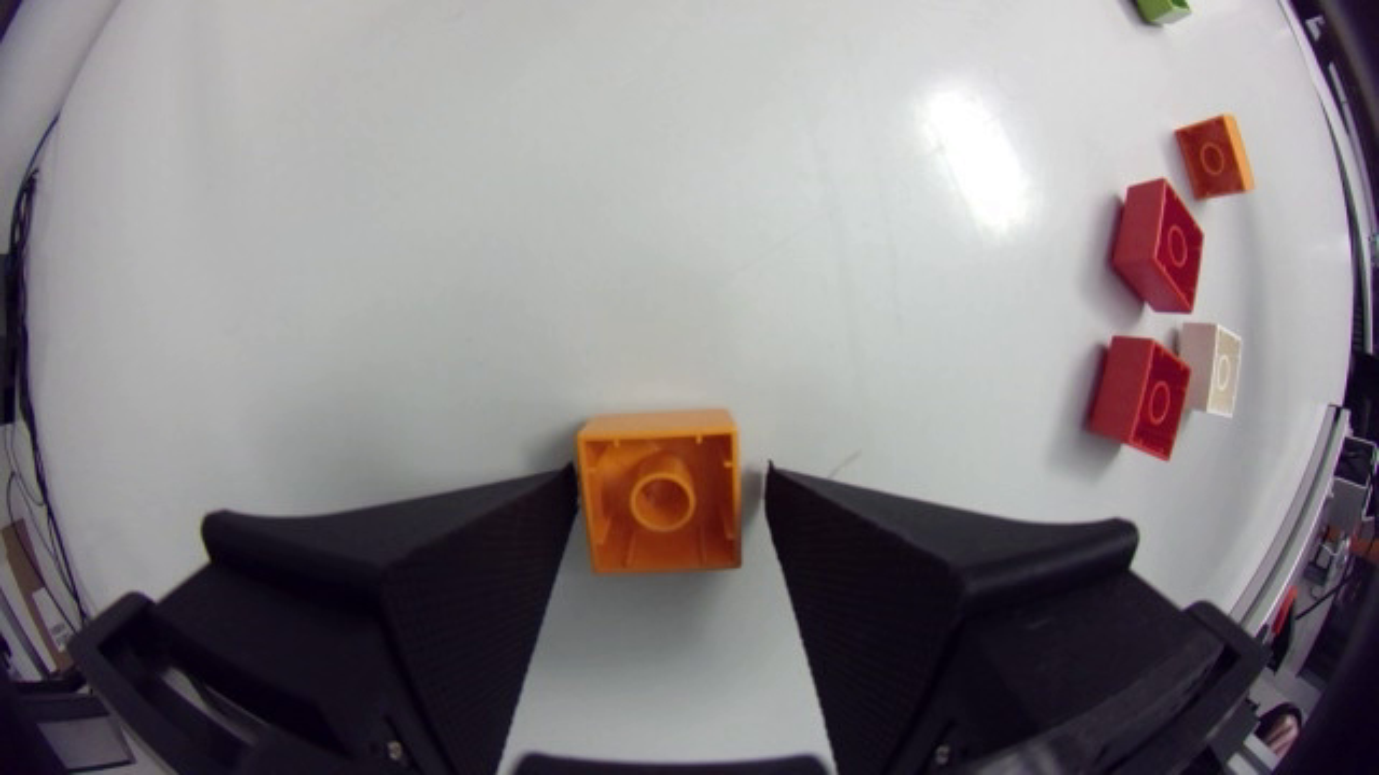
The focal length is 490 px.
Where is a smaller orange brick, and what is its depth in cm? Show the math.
Pixel: (658, 459)
Opposite edges: (582, 496), (737, 487)
Apparent size = √((737 - 582)² + (496 - 487)²) = 155 px
Physical size ≈ 3.2 cm
Distance from the camera = focal length × physical size / apparent size = 490 × 3.2 / 155 = 10.1 cm
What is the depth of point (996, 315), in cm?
11.2
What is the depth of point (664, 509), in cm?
9.8
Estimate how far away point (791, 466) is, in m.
0.117
